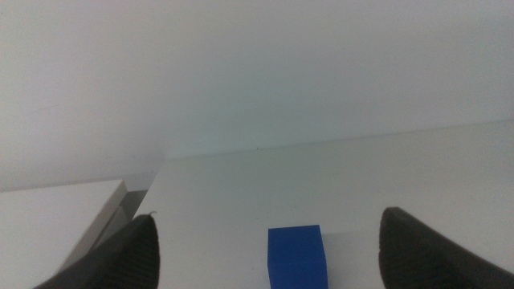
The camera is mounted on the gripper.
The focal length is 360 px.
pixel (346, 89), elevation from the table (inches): 4
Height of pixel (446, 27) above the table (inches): 7
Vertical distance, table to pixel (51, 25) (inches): 10
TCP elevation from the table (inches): 8
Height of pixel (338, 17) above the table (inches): 8
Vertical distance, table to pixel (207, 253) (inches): 0
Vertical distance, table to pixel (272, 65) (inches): 6
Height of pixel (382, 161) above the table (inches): 0
